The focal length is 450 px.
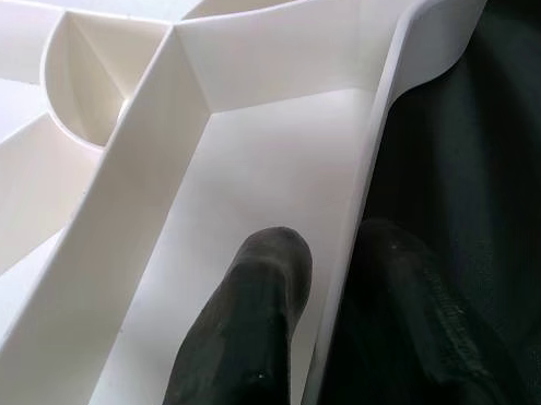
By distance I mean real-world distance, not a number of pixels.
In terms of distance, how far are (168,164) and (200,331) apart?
0.086m

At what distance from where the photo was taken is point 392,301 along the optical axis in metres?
0.069

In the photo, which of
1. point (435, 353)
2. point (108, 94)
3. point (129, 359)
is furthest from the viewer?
point (108, 94)

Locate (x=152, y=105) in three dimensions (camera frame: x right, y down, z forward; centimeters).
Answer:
(-3.5, -2.9, 13.2)

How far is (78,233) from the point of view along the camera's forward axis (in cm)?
10.5

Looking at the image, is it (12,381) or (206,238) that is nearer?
(12,381)

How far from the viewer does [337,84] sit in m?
0.153

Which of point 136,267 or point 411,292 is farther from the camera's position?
point 136,267

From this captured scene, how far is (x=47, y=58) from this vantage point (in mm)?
141

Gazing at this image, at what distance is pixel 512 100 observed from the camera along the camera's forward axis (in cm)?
13.6

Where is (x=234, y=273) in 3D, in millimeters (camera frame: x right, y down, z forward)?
(-6, 12, 73)

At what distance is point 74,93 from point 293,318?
0.392 ft

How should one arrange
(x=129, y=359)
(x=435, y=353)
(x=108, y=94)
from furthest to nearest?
1. (x=108, y=94)
2. (x=129, y=359)
3. (x=435, y=353)

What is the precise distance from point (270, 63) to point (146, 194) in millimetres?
60

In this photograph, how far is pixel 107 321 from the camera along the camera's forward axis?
0.120m

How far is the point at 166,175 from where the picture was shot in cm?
14.2

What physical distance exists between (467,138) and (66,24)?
133mm

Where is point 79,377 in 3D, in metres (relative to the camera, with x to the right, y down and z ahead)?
(-0.048, 0.044, 0.111)

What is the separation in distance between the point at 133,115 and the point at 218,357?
8.4cm

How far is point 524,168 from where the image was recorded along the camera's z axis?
0.402ft

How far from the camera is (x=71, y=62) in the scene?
150 mm

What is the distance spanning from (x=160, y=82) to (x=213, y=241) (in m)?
0.051
